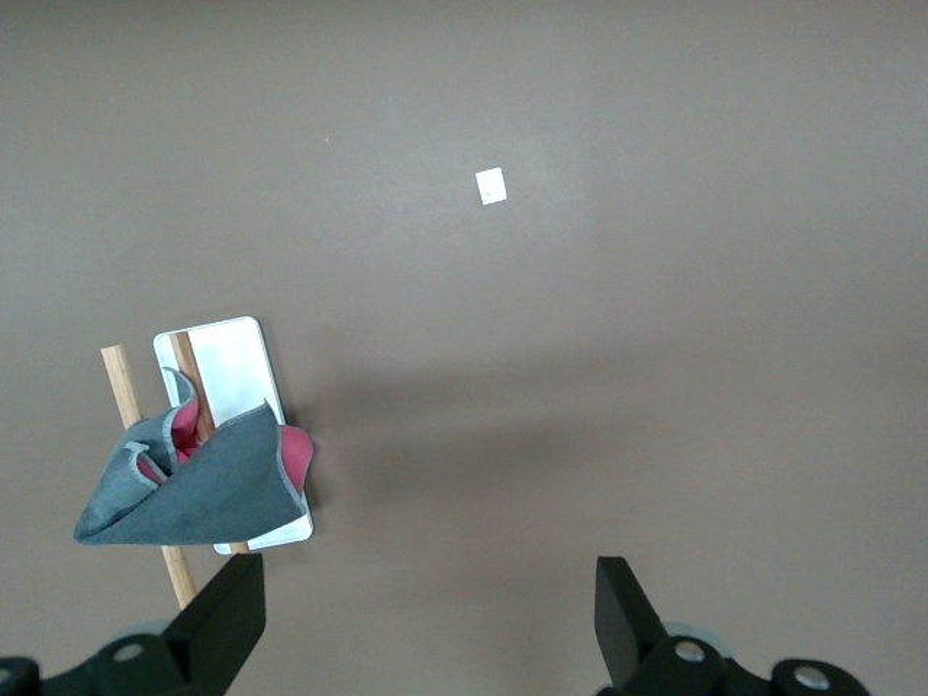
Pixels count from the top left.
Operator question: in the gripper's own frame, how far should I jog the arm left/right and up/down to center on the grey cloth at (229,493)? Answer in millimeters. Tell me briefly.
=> Go 174 mm to the left and 68 mm down.
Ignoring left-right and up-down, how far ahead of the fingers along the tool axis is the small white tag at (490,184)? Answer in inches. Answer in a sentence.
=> Depth-wise, along the approach, the small white tag at (490,184) lies in front of the fingers by 15.6 in.
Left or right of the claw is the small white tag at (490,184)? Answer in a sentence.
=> To grasp the small white tag at (490,184), the jaws have to slide right.
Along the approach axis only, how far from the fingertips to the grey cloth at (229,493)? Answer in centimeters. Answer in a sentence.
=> Depth-wise, along the approach, the grey cloth at (229,493) lies in front of the fingers by 26.1 cm.
